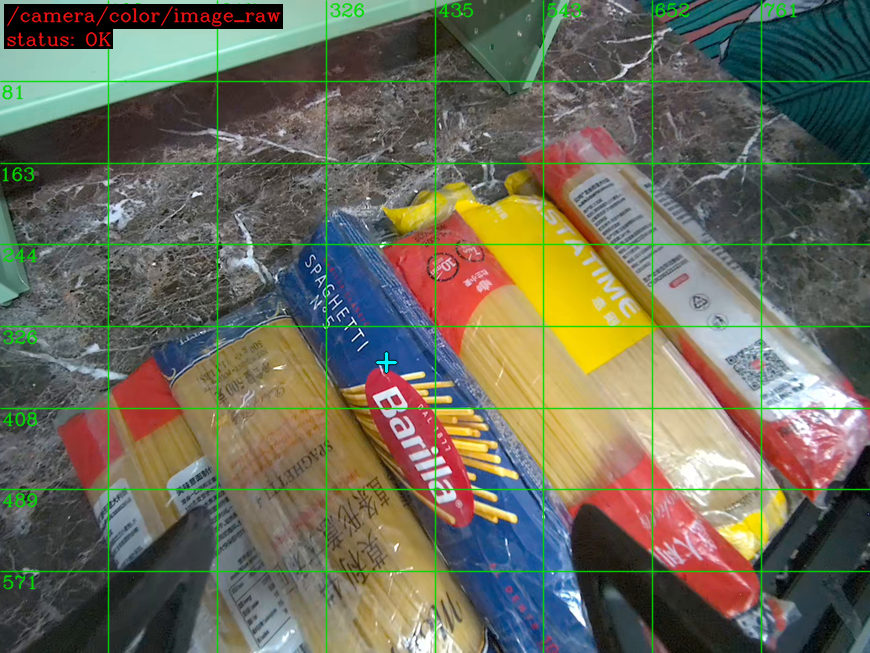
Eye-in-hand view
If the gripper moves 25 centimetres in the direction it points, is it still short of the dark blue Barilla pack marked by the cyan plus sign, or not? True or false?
false
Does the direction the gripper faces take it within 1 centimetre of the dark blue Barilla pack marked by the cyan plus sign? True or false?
false
